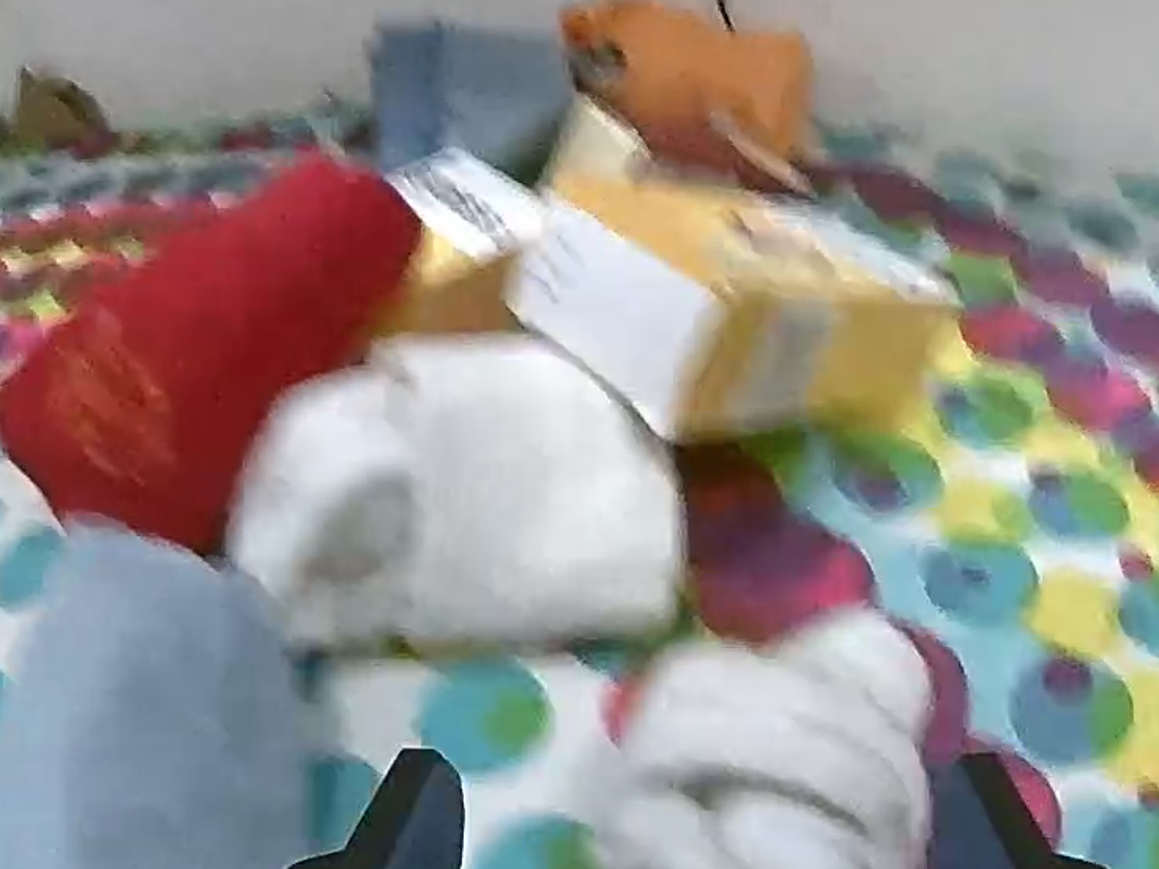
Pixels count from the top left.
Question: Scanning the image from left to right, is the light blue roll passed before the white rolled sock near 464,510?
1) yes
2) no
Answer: 1) yes

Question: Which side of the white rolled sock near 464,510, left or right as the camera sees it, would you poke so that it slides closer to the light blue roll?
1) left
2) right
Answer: 2) right

